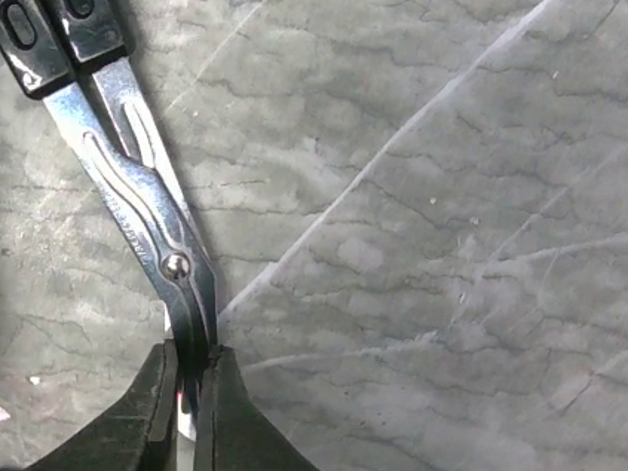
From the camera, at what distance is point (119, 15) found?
12.7 centimetres

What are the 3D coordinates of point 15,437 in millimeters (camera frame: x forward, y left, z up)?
(152, 76, -51)

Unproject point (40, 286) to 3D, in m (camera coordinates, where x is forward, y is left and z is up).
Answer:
(0.142, 0.063, -0.011)

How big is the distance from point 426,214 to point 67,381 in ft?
0.305

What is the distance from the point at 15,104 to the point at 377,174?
0.258 feet

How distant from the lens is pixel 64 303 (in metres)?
0.143

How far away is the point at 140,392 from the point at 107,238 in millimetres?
47

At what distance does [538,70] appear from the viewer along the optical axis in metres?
0.140

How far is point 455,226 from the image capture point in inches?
5.79

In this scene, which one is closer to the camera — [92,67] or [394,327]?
[92,67]

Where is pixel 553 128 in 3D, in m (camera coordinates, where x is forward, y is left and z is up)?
(0.143, -0.049, 0.022)

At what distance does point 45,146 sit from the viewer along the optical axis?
134 mm

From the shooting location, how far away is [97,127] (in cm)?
13.1

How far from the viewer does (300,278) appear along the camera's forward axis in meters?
0.147

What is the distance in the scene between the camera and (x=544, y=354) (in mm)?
158

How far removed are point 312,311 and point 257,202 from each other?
0.093 ft

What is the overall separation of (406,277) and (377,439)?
4.3 cm

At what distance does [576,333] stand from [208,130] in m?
0.096

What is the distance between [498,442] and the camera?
16.3cm
